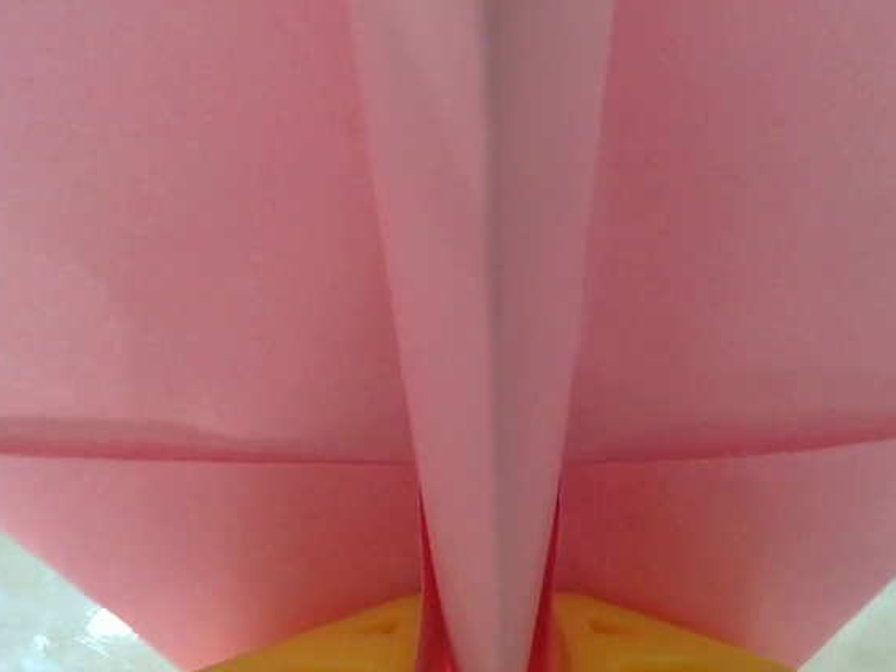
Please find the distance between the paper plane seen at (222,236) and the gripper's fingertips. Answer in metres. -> 0.066 metres, roughly.
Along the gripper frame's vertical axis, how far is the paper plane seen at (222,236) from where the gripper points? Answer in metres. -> The gripper should go 0.056 metres up.
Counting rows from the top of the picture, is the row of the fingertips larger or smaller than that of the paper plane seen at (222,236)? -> The row number is larger for the fingertips.
